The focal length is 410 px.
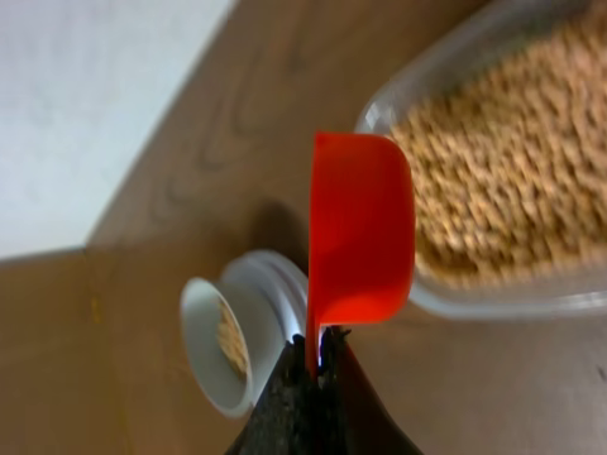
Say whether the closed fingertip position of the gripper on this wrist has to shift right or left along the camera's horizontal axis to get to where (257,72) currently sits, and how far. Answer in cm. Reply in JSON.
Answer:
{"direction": "left", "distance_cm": 4.4}

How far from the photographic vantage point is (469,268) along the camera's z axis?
0.203 meters

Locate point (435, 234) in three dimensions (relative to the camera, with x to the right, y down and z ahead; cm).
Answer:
(6.8, 0.4, 21.1)

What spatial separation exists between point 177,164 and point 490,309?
470 mm

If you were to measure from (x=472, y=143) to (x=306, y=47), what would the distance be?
0.643 feet

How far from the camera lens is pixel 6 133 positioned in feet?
1.635

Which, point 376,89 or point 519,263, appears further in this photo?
point 376,89

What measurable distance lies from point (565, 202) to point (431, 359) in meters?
0.155

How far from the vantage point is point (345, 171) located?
0.101m

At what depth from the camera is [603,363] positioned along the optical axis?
209mm

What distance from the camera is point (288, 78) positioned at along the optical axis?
1.181 feet

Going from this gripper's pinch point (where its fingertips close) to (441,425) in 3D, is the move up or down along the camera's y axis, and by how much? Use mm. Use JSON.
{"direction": "down", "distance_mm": 107}

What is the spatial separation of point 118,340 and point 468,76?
956 mm

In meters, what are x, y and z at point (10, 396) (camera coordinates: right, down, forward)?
(-0.633, 0.366, 0.883)

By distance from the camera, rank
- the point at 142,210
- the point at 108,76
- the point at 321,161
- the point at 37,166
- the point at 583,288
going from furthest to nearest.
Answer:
the point at 142,210 > the point at 37,166 > the point at 108,76 > the point at 583,288 > the point at 321,161

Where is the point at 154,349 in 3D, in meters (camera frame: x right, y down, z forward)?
(-0.270, 0.222, 0.747)

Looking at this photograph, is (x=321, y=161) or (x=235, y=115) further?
(x=235, y=115)

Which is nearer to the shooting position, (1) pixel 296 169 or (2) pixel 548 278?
(2) pixel 548 278

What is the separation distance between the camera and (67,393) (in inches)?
37.21

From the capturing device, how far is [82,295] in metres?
1.027

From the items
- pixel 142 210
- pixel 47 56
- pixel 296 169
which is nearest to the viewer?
pixel 296 169

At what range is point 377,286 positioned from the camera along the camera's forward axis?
9.8cm

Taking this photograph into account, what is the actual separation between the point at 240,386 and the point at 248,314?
0.103m

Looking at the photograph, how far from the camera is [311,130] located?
349 mm

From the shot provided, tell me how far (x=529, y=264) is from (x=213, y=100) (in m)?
0.380

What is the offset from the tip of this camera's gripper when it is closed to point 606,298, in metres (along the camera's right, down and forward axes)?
(0.116, -0.007, 0.061)

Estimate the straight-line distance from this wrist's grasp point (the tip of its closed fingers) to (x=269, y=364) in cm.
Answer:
25.3
